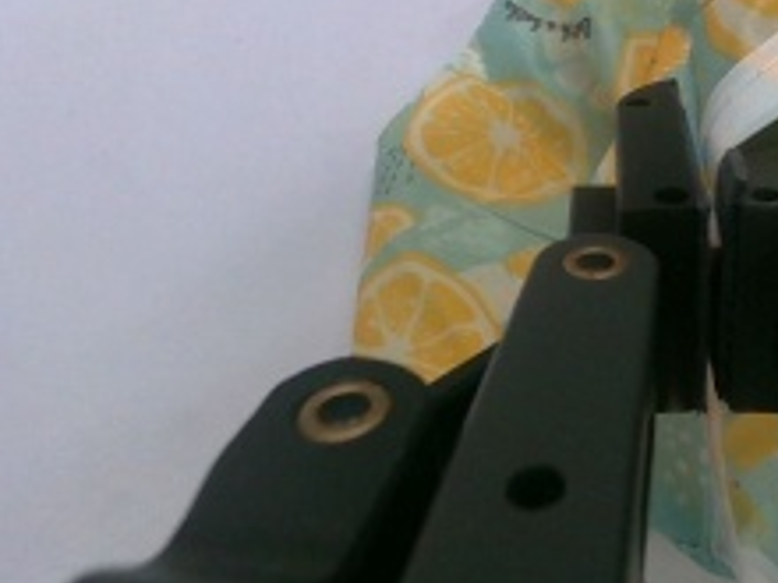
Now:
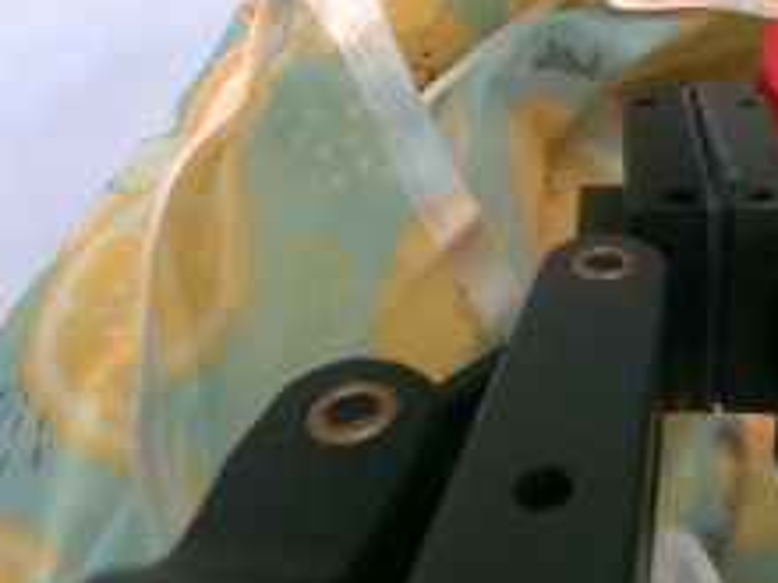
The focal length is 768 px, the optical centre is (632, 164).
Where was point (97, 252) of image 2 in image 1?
[439, 90]
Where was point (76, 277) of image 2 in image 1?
[428, 100]
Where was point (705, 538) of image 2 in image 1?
out of view
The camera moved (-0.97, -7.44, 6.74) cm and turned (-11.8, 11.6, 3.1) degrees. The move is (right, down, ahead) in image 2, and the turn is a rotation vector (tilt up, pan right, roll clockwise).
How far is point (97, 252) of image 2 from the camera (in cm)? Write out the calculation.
Same point in image 1: (439, 90)
Lens distortion: small
Without the rotation = (439, 90) rotated by (11.8, -11.6, -3.1) degrees = (240, -72)
Disparity in y = -72 − 252 = -324 px
Pixels from centre = -72 − 164 = -236 px
Depth = (focal length × move down − pixels from centre × move ahead) ÷ disparity = (768 × (-7.44) − (-236) × 6.74) ÷ (-324) = (-5713.92 − (-1590.64)) ÷ (-324) = -4123.28 ÷ (-324) = 12.7 cm
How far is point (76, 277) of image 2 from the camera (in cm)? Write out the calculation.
Same point in image 1: (428, 100)
Lens distortion: too large to triangulate
Depth ≈ 12.5 cm
